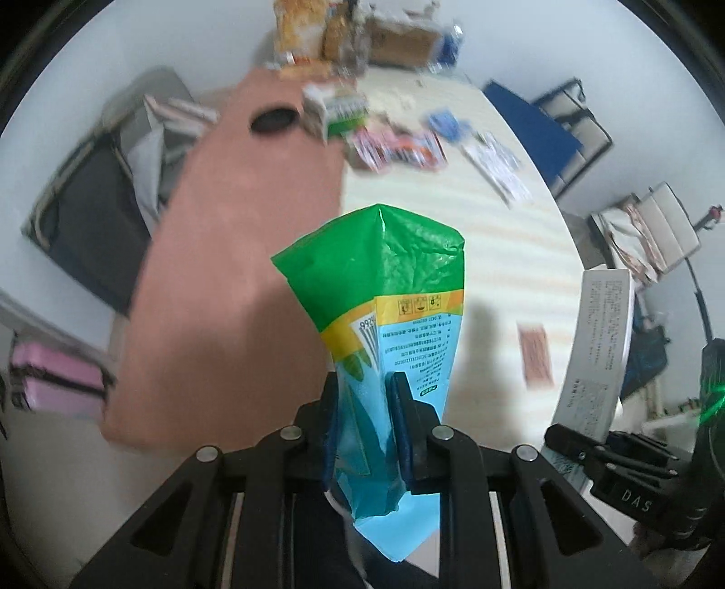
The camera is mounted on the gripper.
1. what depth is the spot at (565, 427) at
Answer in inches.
~6.7 in.
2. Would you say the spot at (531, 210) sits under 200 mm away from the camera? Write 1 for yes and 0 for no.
0
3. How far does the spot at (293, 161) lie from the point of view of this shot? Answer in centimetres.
~38.6 cm.
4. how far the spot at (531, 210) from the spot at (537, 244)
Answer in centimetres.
~8.1 cm.
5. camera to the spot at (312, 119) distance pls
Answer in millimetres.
~384 mm.
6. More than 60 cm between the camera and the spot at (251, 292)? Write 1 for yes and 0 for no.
0
